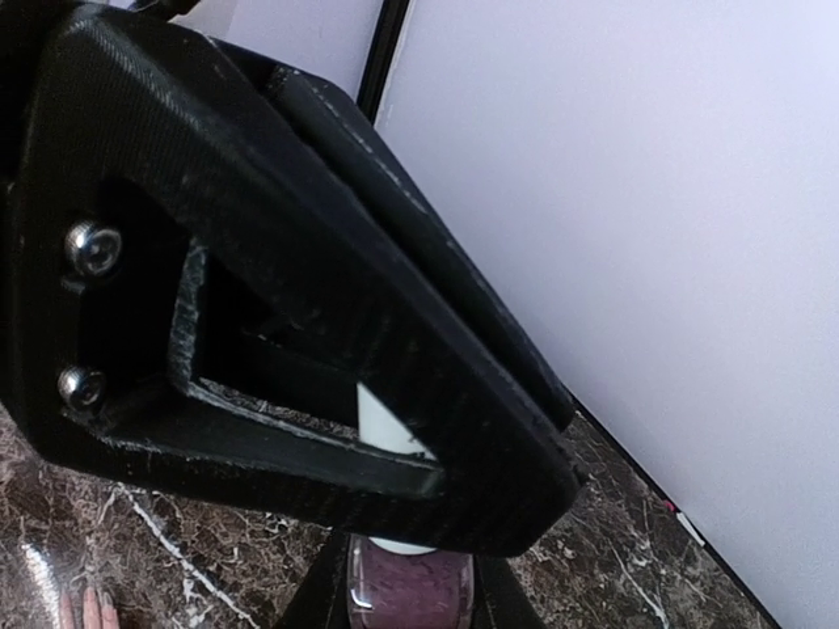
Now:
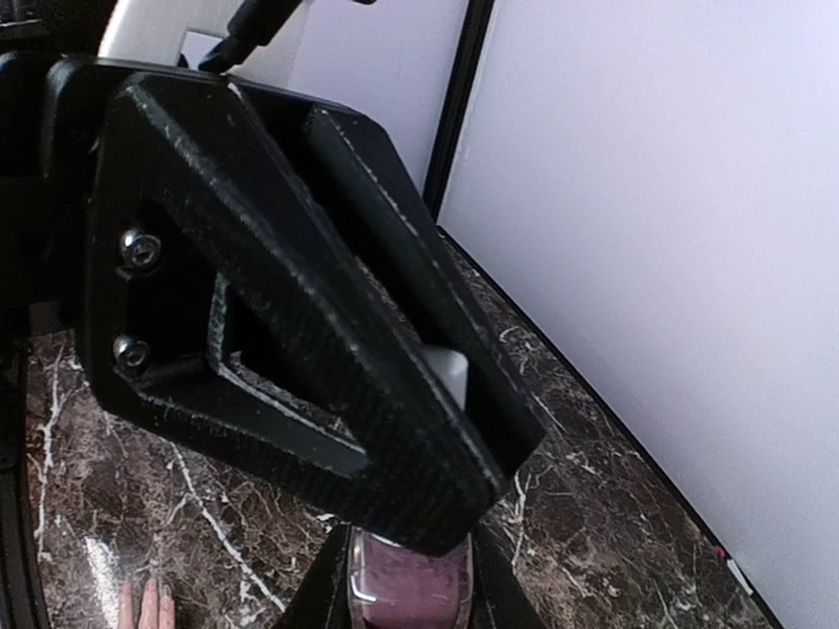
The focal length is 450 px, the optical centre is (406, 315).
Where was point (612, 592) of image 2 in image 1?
[568, 554]
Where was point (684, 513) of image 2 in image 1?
[631, 469]
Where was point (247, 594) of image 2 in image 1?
[191, 592]
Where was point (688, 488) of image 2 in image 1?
[632, 444]
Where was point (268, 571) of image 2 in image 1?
[210, 566]
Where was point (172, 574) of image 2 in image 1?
[110, 579]
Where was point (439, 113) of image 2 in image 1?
[362, 71]
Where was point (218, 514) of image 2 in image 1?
[150, 508]
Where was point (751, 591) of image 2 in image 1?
[703, 542]
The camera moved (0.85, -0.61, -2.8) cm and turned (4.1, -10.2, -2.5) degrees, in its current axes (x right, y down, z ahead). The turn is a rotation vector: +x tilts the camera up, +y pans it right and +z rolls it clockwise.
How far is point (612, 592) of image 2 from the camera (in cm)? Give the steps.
In image 1: (568, 554)
Lens distortion: too large to triangulate
Depth by eye ≈ 39.0 cm
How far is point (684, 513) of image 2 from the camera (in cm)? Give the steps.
In image 1: (631, 469)
Lens distortion: too large to triangulate
Depth by eye ≈ 47.3 cm
